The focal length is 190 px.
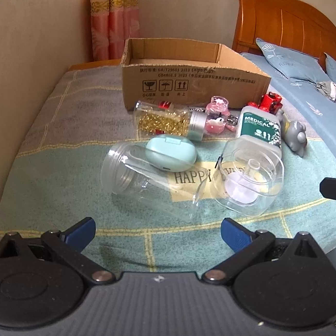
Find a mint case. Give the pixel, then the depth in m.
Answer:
(171, 153), 0.213 m

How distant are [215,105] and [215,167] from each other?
8.9cm

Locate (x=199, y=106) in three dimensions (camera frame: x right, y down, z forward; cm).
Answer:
(5.3, -10.3, 30.9)

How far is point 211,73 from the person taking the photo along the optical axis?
0.264 m

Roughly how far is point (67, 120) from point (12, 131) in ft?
0.305

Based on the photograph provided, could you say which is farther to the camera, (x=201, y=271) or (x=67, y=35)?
(x=67, y=35)

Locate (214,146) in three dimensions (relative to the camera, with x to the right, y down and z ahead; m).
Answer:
(0.063, -0.029, 0.258)

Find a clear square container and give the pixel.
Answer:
[248,181]

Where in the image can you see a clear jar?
(145,186)

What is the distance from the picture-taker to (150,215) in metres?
0.183

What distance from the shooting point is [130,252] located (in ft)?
0.507

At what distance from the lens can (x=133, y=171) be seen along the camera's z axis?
21.8 centimetres

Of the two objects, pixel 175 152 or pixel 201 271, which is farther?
pixel 175 152

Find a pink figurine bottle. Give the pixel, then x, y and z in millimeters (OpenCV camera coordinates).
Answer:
(217, 115), at (69, -73, 255)

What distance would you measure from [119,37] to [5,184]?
67.0 cm

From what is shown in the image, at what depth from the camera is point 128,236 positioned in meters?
0.165

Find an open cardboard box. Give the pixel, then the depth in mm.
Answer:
(194, 75), 263 mm

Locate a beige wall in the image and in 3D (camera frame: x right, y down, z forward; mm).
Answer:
[5, 78], at (-233, -135, 182)

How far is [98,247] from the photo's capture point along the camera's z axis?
0.154 m

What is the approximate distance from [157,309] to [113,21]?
793mm

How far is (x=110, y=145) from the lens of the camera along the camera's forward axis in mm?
244

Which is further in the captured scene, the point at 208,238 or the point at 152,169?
the point at 152,169

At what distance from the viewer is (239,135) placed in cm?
22.3
